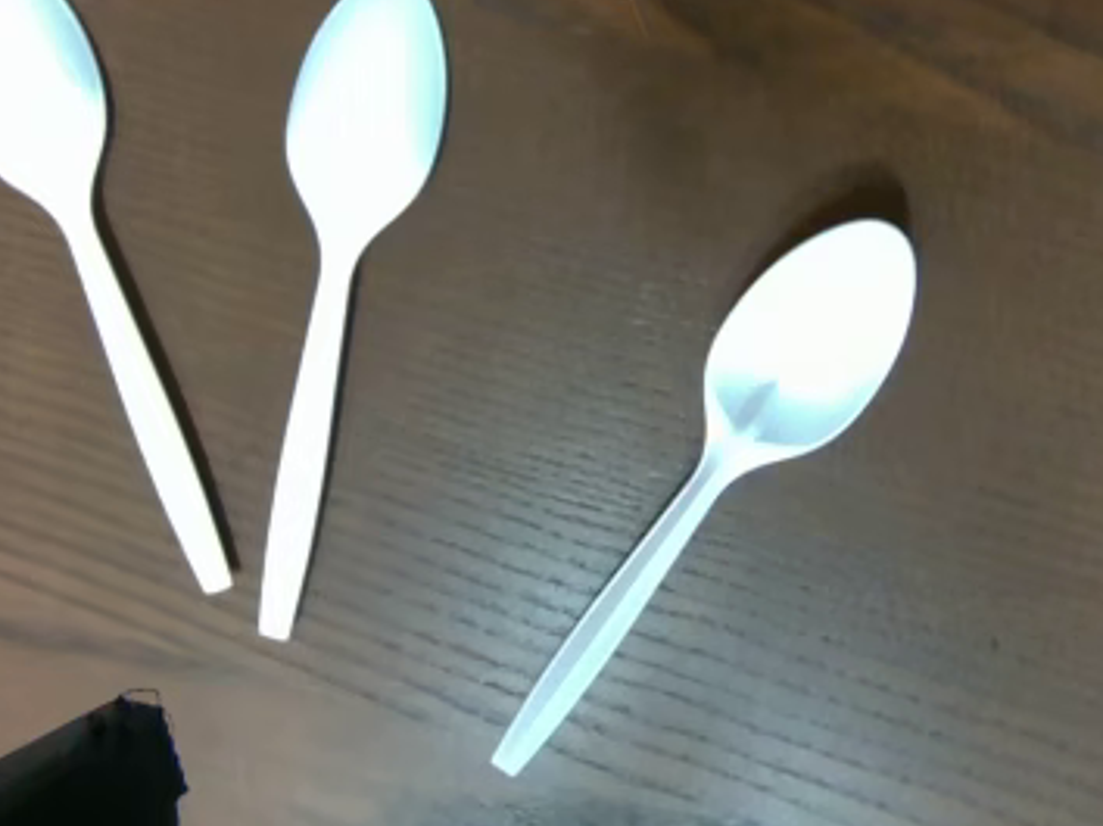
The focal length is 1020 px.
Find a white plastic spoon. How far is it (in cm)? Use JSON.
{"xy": [811, 335], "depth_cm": 22.8}
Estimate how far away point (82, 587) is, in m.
0.27
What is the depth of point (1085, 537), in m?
0.24
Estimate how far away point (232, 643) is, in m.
0.27
